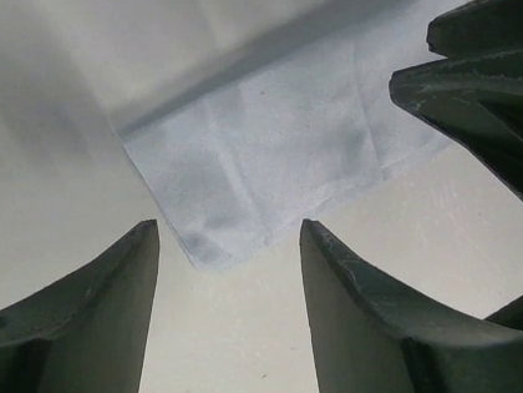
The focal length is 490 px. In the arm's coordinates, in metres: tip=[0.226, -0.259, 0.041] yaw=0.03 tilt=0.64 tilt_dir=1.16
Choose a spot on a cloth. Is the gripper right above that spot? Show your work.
Cloth: at (288, 141)
Going straight down, the gripper lands at: (202, 188)
Error right in the picture ~ 0.033 m
Error up in the picture ~ 0.014 m
Picture right, in the arm's axes = (cos(yaw), sin(yaw)) = (cos(0.03), sin(0.03)) = (1.000, 0.030)
Picture up, in the arm's axes = (-sin(yaw), cos(yaw)) = (-0.030, 1.000)
Move = error right * picture right + error up * picture up = 0.033 * (1.000, 0.030) + 0.014 * (-0.030, 1.000) = (0.033, 0.015) m
Goal = tip + move = (0.226, -0.259) + (0.033, 0.015) = (0.259, -0.244) m
Length of the move = sqrt(0.033**2 + 0.015**2) = 0.036 m
Lined up (within 0.02 m)? 0.036 >= 0.02, so no
